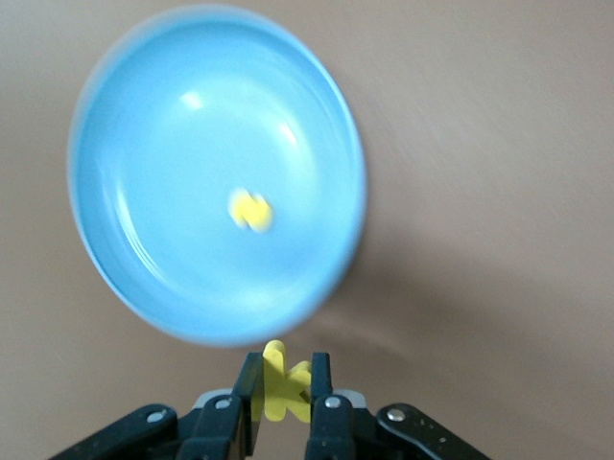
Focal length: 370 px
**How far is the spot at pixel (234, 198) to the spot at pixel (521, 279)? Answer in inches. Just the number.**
6.9

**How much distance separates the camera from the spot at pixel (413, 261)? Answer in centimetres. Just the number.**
22.1

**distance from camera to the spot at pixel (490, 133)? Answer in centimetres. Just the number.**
20.3

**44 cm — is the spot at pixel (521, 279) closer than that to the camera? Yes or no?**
yes

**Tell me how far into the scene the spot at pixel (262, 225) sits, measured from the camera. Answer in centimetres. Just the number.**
23.4

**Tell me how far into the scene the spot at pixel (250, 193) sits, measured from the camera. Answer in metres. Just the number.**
0.235

